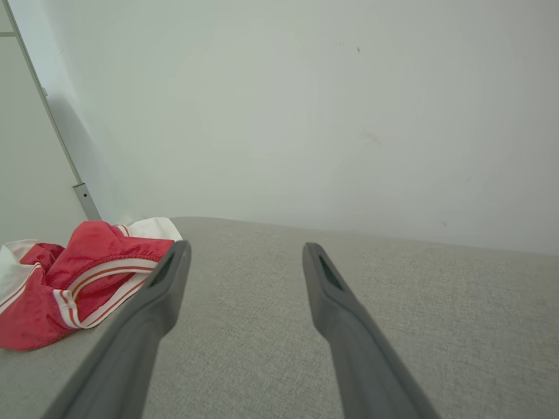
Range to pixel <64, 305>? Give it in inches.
Close to 10.2 in.
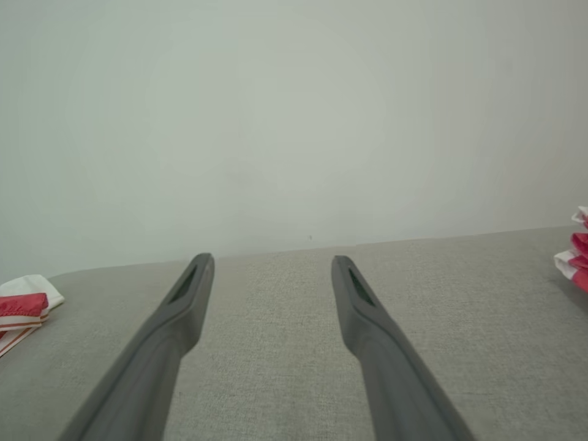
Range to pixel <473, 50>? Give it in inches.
Close to 21.8 in.
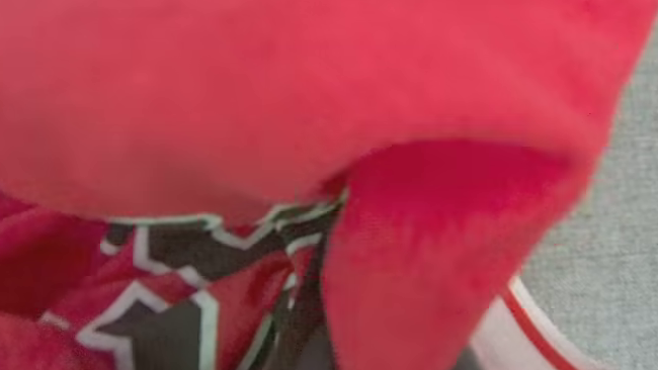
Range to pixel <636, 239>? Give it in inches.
Close to 5.1 in.
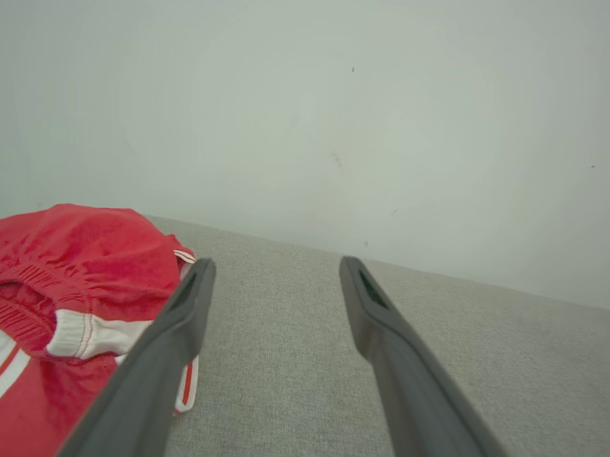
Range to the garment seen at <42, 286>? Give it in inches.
Close to 5.9 in.
